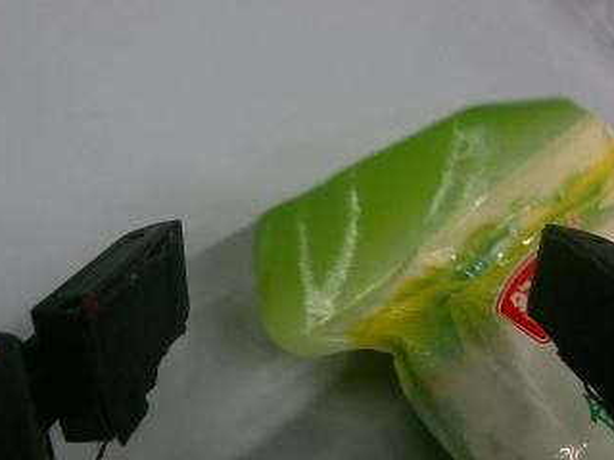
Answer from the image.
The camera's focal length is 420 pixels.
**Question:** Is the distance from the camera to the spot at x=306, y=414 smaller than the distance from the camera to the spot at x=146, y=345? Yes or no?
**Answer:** no

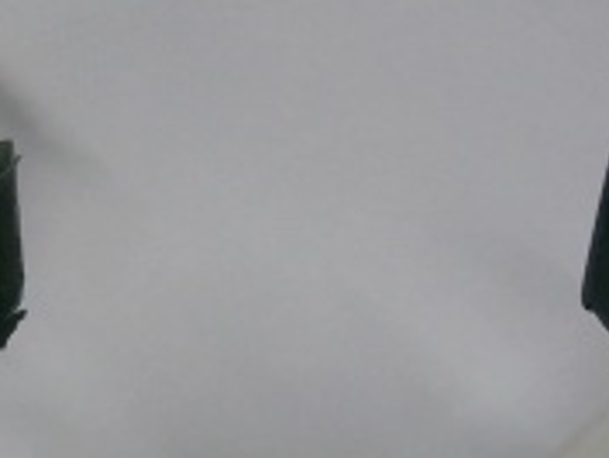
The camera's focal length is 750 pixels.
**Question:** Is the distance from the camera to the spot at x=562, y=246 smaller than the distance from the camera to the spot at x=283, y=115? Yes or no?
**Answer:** yes

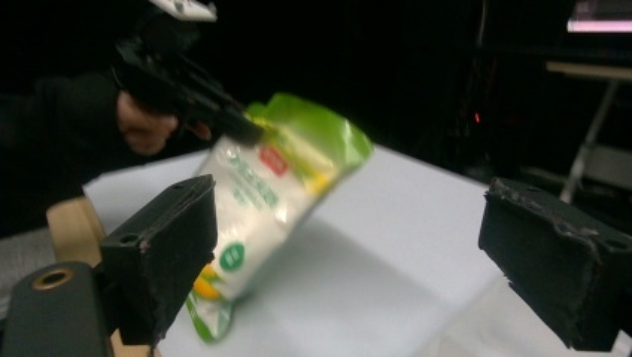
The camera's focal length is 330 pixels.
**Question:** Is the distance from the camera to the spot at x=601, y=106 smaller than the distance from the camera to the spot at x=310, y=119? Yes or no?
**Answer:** no

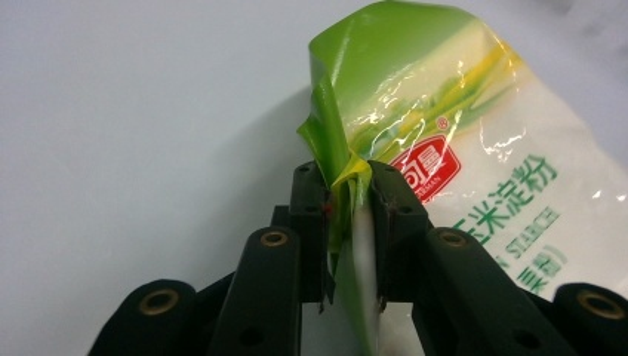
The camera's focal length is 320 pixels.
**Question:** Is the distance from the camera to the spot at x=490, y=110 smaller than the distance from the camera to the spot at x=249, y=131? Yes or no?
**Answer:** yes

